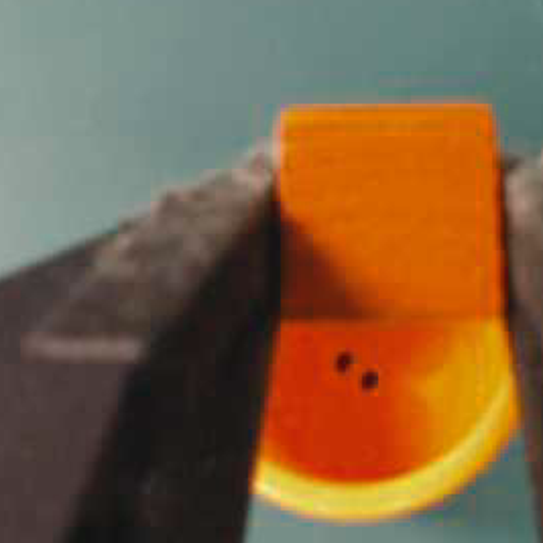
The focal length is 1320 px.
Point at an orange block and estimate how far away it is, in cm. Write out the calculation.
Position in the image: (391, 186)
Edge pixels: (281, 215), (499, 209)
Apparent size = √((499 − 281)² + (215 − 209)²) = 218 px
Actual size ≈ 2.3 cm
Depth = focal length × actual size ÷ apparent size = 1320 × 2.3 ÷ 218 = 13.9 cm
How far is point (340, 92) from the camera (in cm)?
27.1
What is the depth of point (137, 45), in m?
0.274
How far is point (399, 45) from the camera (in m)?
0.274
